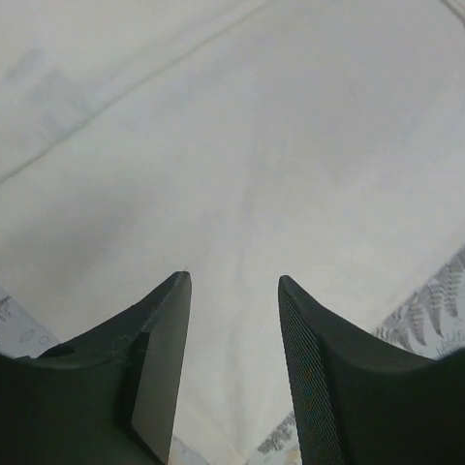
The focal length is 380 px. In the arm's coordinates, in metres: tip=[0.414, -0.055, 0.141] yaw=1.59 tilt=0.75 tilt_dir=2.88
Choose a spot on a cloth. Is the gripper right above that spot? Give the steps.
Cloth: at (303, 147)
Spot straight below the gripper: (188, 232)
Gap right in the picture ≈ 0.084 m
Gap up in the picture ≈ 0.060 m
Picture right, in the arm's axes = (cos(yaw), sin(yaw)) = (cos(1.59), sin(1.59)) = (-0.019, 1.000)
Picture up, in the arm's axes = (-sin(yaw), cos(yaw)) = (-1.000, -0.019)
Move = gap right × picture right + gap up × picture up = 0.084 × (-0.019, 1.000) + 0.060 × (-1.000, -0.019) = (-0.062, 0.083) m
Goal = tip + move = (0.414, -0.055) + (-0.062, 0.083) = (0.352, 0.028) m
Distance to move = √((-0.062)² + 0.083²) = 0.104 m
Lined up (within 0.02 m)? 0.104 ≥ 0.02, so no
